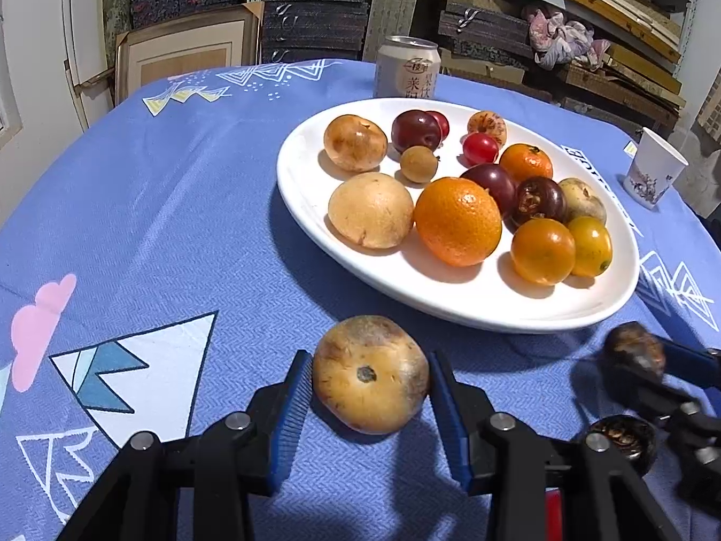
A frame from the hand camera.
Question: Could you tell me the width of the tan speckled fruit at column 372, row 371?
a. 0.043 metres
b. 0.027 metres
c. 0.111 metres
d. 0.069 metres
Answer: a

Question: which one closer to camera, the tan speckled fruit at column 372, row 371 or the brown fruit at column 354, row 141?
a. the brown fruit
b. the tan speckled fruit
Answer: b

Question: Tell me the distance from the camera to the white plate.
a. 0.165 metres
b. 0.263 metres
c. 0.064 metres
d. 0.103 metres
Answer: a

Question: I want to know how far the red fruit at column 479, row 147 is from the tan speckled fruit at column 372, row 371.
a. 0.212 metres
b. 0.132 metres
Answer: a

